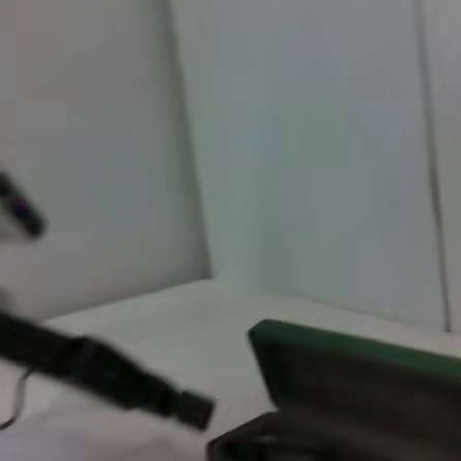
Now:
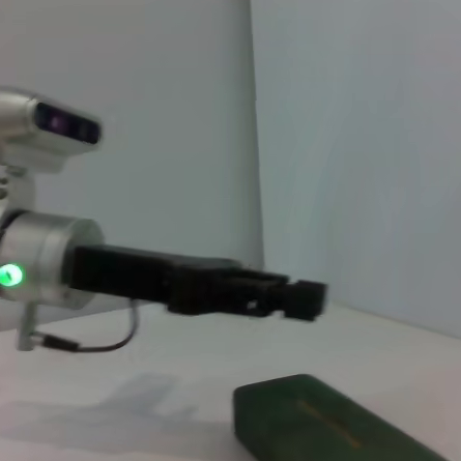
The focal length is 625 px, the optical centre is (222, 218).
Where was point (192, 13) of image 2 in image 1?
[100, 11]
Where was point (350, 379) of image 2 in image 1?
hidden
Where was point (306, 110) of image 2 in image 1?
[225, 105]
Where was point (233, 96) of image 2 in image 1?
[152, 94]
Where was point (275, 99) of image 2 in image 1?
[194, 96]
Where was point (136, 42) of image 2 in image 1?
[42, 44]
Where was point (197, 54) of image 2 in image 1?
[109, 52]
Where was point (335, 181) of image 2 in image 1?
[259, 176]
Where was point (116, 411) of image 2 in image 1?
[32, 445]
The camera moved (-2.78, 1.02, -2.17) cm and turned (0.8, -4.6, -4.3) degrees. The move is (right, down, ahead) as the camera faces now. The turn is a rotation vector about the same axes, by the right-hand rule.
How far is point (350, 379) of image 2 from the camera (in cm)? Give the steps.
In image 1: hidden, so can't triangulate
Depth by eye ≈ 47.7 cm
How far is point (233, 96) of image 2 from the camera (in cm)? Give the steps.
In image 1: (152, 94)
Lens distortion: small
Corrected for the turn = (152, 94) rotated by (-0.8, 4.6, 4.3) degrees = (212, 101)
Parallax in x = 212 - 233 = -21 px
Pixels from centre = 212 - 222 = -10 px
Depth = (focal length · move right - pixels from centre · move ahead) / parallax = (625 · (-2.78) - (-10) · (-2.17)) / (-21) = (-1737.5 - 21.7) / (-21) = -1759.2 / (-21) = 83.8 cm
